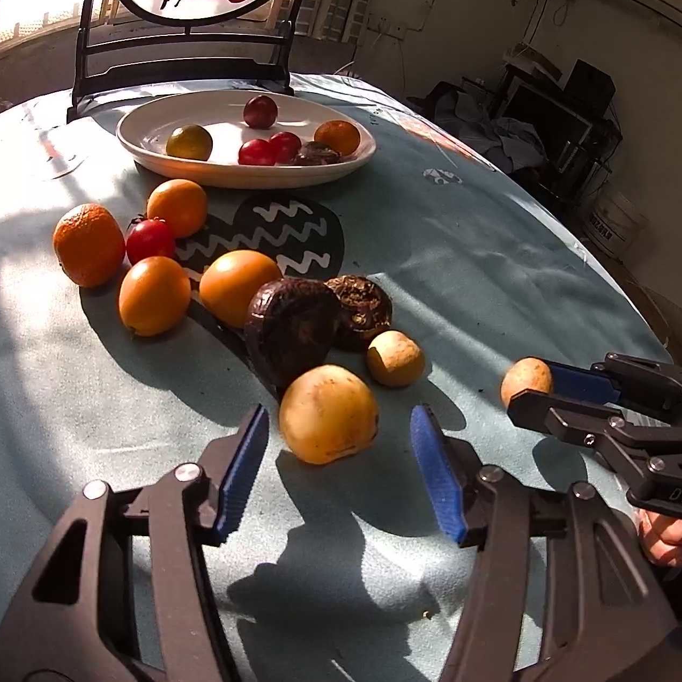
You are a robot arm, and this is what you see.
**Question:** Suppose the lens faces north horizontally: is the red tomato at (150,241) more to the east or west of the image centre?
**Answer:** West.

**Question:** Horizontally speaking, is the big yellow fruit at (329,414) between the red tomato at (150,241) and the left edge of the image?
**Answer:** No.

